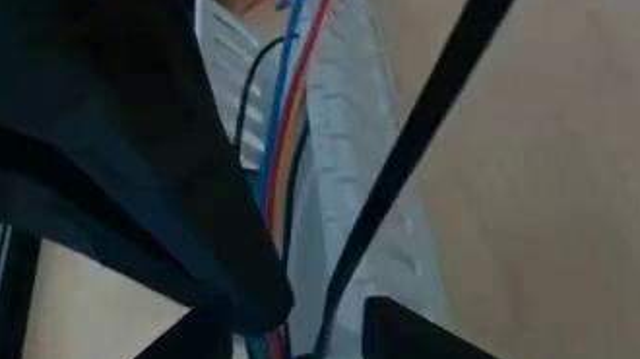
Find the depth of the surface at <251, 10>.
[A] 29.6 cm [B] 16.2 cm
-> A
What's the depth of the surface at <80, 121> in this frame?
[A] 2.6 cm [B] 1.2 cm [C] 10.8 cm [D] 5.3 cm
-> C
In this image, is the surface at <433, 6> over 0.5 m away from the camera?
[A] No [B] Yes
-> A
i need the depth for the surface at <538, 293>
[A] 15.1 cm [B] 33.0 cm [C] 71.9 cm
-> A
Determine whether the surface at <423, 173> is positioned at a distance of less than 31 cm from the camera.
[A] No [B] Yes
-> B
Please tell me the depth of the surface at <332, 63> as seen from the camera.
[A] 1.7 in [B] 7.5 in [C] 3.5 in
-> B
